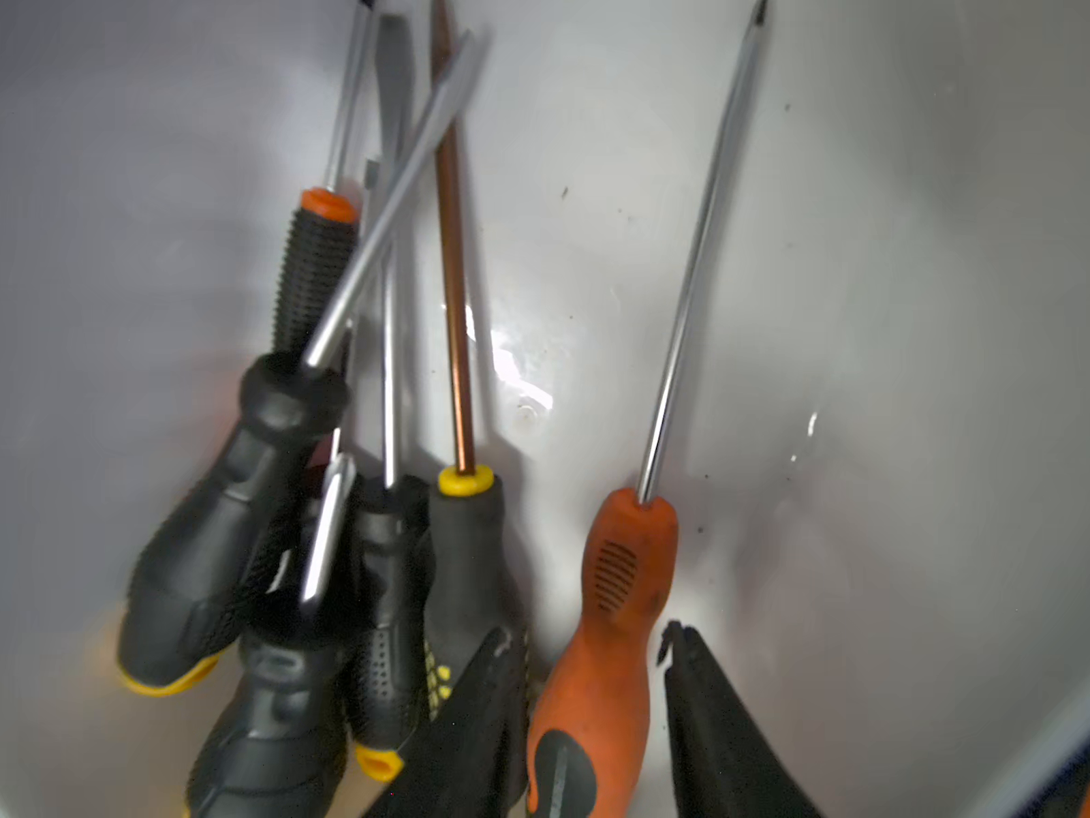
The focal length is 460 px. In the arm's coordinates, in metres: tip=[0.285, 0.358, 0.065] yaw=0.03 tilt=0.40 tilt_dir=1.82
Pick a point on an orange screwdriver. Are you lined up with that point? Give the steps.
Orange screwdriver: at (629, 567)
Spot straight below the gripper: (594, 620)
Error right in the image ≈ 0.008 m
Error up in the image ≈ 0.013 m
Image right, in the arm's axes = (cos(yaw), sin(yaw)) = (cos(0.03), sin(0.03)) = (1.000, 0.030)
Image up, in the arm's axes = (-sin(yaw), cos(yaw)) = (-0.030, 1.000)
Move = error right * image right + error up * image up = 0.008 * (1.000, 0.030) + 0.013 * (-0.030, 1.000) = (0.008, 0.013) m
New position = tip + move = (0.285, 0.358) + (0.008, 0.013) = (0.293, 0.371) m
Distance to move = sqrt(0.008^2 + 0.013^2) = 0.015 m
Lined up (within 0.02 m)? 0.015 < 0.02, so yes
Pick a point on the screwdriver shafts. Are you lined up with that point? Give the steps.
Screwdriver shafts: at (394, 199)
Spot straight below the gripper: (594, 620)
Error right in the image ≈ -0.040 m
Error up in the image ≈ 0.088 m
Image right, in the arm's axes = (cos(yaw), sin(yaw)) = (cos(0.03), sin(0.03)) = (1.000, 0.030)
Image up, in the arm's axes = (-sin(yaw), cos(yaw)) = (-0.030, 1.000)
Move = error right * image right + error up * image up = -0.040 * (1.000, 0.030) + 0.088 * (-0.030, 1.000) = (-0.043, 0.087) m
New position = tip + move = (0.285, 0.358) + (-0.043, 0.087) = (0.242, 0.445) m
Distance to move = sqrt((-0.043)^2 + 0.087^2) = 0.097 m
Lined up (within 0.02 m)? 0.097 >= 0.02, so no
